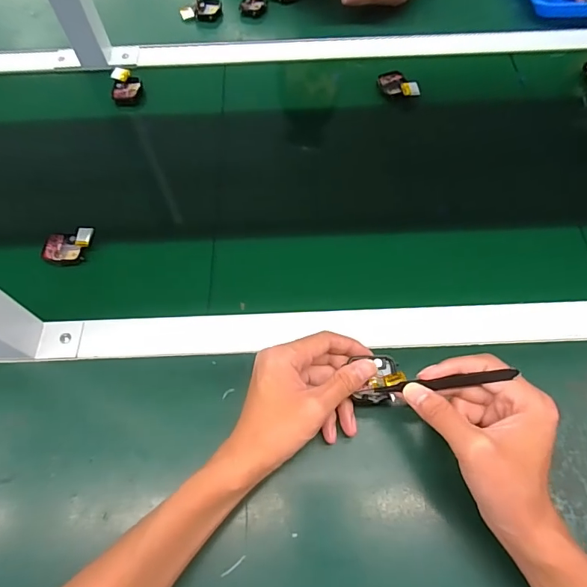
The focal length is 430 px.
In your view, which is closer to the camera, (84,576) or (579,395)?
(84,576)

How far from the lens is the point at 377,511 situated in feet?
1.14

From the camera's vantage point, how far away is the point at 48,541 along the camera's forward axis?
1.121 feet

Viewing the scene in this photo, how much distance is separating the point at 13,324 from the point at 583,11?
852 mm

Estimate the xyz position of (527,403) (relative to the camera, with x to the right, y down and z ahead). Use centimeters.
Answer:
(16.4, 7.7, 29.7)

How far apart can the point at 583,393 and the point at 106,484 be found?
1.403ft

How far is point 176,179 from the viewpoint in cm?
122.6

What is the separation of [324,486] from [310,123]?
1024mm

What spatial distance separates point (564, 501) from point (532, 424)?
113 millimetres

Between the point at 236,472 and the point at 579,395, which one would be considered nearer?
the point at 236,472

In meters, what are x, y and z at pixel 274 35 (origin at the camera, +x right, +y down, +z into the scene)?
(-0.029, -0.399, 0.672)

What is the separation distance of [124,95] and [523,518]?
63.7 centimetres

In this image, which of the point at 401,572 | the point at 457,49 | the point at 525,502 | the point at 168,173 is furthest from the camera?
the point at 168,173

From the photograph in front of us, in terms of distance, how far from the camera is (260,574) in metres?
0.33

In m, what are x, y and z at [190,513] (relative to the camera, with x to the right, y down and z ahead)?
(-0.073, 0.155, 0.297)

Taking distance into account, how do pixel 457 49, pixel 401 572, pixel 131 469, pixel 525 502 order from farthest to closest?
pixel 457 49, pixel 131 469, pixel 401 572, pixel 525 502

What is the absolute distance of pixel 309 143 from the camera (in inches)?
47.31

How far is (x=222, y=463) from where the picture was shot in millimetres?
312

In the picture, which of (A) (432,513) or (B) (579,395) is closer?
(A) (432,513)

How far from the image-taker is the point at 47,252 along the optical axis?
1.519 ft

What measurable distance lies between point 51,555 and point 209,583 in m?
0.13

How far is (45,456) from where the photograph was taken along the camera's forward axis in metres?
0.37

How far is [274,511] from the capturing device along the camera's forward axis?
1.145 feet
